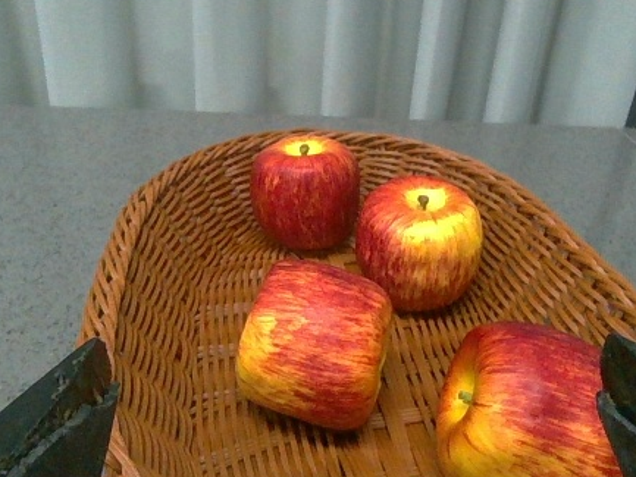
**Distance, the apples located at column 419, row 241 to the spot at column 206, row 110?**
42.2 centimetres

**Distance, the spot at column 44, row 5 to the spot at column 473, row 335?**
57.0 centimetres

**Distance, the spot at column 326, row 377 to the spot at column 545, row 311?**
13.8 centimetres

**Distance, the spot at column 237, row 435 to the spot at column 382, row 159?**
22.7 centimetres

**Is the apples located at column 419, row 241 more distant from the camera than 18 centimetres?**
yep

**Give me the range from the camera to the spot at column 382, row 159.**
The camera is 41.5 centimetres from the spot at column 382, row 159.

